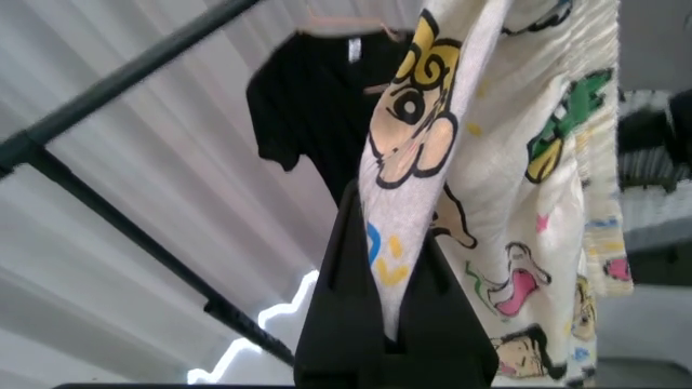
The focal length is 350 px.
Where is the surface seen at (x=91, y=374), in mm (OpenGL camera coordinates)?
(-843, -603, -1186)

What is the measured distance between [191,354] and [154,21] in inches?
47.15

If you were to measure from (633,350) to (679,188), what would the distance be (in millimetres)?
459

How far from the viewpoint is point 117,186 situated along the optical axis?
1005mm

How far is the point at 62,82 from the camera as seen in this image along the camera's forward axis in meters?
0.838

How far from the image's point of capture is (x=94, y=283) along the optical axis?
1077 mm

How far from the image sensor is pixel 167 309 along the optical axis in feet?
4.127

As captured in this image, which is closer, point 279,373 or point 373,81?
point 373,81

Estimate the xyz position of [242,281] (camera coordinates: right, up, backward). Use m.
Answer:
(-0.389, -0.338, -1.398)

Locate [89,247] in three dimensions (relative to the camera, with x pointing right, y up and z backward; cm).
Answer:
(-73.6, -15.1, -102.6)

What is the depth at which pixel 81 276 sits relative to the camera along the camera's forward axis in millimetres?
1047

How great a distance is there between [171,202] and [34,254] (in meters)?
0.365

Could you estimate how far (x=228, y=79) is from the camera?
3.448ft

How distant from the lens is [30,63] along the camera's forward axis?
31.35 inches

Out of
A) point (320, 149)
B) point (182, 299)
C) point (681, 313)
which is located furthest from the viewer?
point (182, 299)

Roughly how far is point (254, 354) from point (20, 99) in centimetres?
110.5

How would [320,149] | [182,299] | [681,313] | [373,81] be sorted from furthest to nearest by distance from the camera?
[182,299] → [681,313] → [320,149] → [373,81]

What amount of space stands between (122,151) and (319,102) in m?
0.654

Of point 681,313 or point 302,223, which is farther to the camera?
point 302,223

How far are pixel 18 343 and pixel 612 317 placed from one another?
67.17 inches

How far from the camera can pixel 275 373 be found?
132.0 cm

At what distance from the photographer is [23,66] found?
792 mm

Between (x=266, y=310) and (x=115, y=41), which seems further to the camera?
(x=266, y=310)
